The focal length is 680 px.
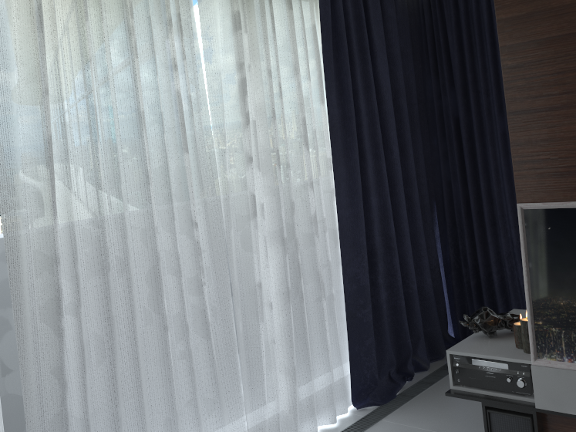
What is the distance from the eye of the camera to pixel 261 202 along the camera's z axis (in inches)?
139

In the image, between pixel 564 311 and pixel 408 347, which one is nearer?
pixel 564 311

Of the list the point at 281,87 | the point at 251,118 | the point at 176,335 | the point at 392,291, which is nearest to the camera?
the point at 176,335

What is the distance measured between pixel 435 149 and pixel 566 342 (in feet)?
6.93

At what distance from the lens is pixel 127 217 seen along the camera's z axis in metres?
2.95

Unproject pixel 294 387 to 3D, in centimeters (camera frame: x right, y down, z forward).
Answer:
(3, 89, 367)

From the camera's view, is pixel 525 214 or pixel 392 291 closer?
pixel 525 214

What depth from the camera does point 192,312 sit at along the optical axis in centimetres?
320

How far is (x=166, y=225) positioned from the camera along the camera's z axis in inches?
121

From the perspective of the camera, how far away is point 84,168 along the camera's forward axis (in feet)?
9.01

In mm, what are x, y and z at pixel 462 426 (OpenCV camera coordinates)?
(916, 1100, 3752)

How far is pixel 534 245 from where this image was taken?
9.90 feet

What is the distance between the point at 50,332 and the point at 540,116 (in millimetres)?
2186

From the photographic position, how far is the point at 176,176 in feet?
10.2

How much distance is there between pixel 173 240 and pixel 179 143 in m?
0.44

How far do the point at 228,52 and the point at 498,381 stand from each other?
79.9 inches

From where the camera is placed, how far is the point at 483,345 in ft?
11.2

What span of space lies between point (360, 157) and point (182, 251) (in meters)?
1.51

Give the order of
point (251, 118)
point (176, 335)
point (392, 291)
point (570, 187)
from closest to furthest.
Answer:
point (570, 187) < point (176, 335) < point (251, 118) < point (392, 291)

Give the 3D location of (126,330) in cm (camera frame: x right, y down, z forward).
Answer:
(-68, 48, 290)

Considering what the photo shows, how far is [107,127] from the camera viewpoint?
9.29 ft

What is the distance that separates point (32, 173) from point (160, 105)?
2.25 ft

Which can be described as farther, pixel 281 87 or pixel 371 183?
pixel 371 183
